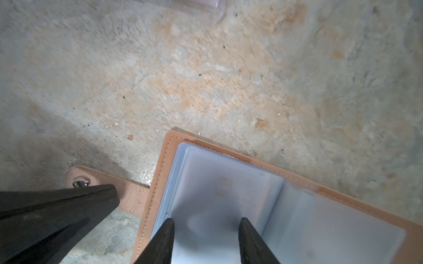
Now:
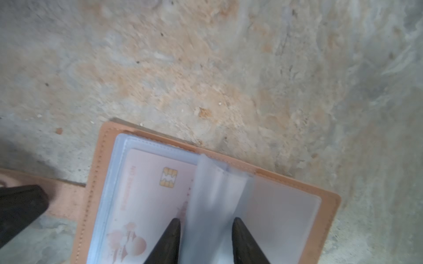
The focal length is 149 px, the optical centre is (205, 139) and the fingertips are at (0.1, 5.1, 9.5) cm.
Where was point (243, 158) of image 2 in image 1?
[300, 172]
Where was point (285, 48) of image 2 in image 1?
[361, 51]
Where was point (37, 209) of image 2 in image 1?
[113, 205]
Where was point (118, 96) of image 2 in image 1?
[180, 107]
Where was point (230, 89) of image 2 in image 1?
[291, 99]
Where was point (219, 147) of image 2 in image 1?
[274, 159]
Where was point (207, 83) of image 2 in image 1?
[267, 93]
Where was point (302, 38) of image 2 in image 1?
[384, 39]
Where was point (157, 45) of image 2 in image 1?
[219, 58]
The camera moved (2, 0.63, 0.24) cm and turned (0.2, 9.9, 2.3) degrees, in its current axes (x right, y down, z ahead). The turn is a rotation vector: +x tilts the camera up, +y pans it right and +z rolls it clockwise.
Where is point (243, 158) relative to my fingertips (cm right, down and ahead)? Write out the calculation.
Same point in image 1: (300, 172)
Lens distortion: small
Corrected for the turn = (300, 172) rotated by (-0.2, -9.9, -2.3) degrees = (268, 167)
Parallax in x = 268 - 243 = 25 px
Pixels from centre = 268 - 205 = 63 px
Depth = (focal length · move right - pixels from centre · move ahead) / parallax = (149 · 2 - 63 · 0.24) / 25 = (298 - 15.12) / 25 = 282.88 / 25 = 11.3 cm
Right of the camera = (x - centre x) · depth / focal length = (243 - 205) · 11.3 / 149 = 2.9 cm
Down from the camera = (y - centre y) · depth / focal length = (158 - 139) · 11.3 / 149 = 1.4 cm
Offset = (right, down, depth) - fingertips = (2.9, 1.4, 11.3) - (0.1, 5.1, 9.5) = (2.8, -3.7, 1.8) cm
Between the fingers? no
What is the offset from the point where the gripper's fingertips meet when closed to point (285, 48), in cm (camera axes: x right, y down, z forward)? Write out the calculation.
Same point in image 1: (361, 51)
Lens distortion: small
Corrected for the turn = (361, 51) rotated by (-0.2, -9.9, -2.3) degrees = (312, 59)
Parallax in x = 312 - 285 = 27 px
Pixels from centre = 312 - 205 = 107 px
Depth = (focal length · move right - pixels from centre · move ahead) / parallax = (149 · 2 - 107 · 0.24) / 27 = (298 - 25.68) / 27 = 272.32 / 27 = 10.1 cm
Right of the camera ≈ 5.5 cm
Down from the camera ≈ -5.8 cm
Offset = (right, down, depth) - fingertips = (5.5, -5.8, 10.1) - (0.1, 5.1, 9.5) = (5.4, -10.9, 0.6) cm
Between the fingers? no
